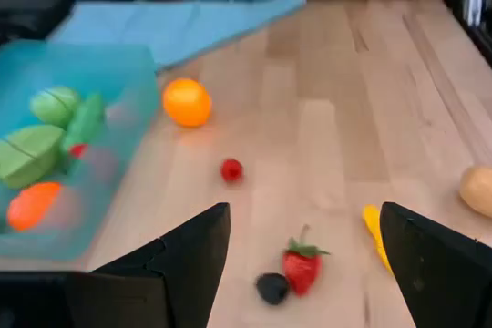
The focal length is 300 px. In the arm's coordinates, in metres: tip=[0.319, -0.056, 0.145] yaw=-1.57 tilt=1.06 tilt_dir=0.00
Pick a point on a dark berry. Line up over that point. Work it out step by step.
Dark berry: at (271, 287)
Where the gripper would land: (287, 324)
Error right in the picture ≈ -0.013 m
Error up in the picture ≈ 0.024 m
Picture right, in the arm's axes = (cos(yaw), sin(yaw)) = (cos(-1.57), sin(-1.57)) = (0.001, -1.000)
Picture up, in the arm's axes = (-sin(yaw), cos(yaw)) = (1.000, 0.001)
Move = error right * picture right + error up * picture up = -0.013 * (0.001, -1.000) + 0.024 * (1.000, 0.001) = (0.024, 0.013) m
New position = tip + move = (0.319, -0.056) + (0.024, 0.013) = (0.343, -0.043) m
Length of the move = sqrt(0.024^2 + 0.013^2) = 0.027 m
Already lined up (within 0.02 m)? 0.027 >= 0.02, so no
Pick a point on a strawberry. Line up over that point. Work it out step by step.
Strawberry: at (300, 267)
Where the gripper would land: (287, 324)
Error right in the picture ≈ 0.010 m
Error up in the picture ≈ 0.035 m
Picture right, in the arm's axes = (cos(yaw), sin(yaw)) = (cos(-1.57), sin(-1.57)) = (0.001, -1.000)
Picture up, in the arm's axes = (-sin(yaw), cos(yaw)) = (1.000, 0.001)
Move = error right * picture right + error up * picture up = 0.010 * (0.001, -1.000) + 0.035 * (1.000, 0.001) = (0.035, -0.010) m
New position = tip + move = (0.319, -0.056) + (0.035, -0.010) = (0.354, -0.066) m
Length of the move = sqrt(0.035^2 + (-0.010)^2) = 0.036 m
Already lined up (within 0.02 m)? 0.036 >= 0.02, so no
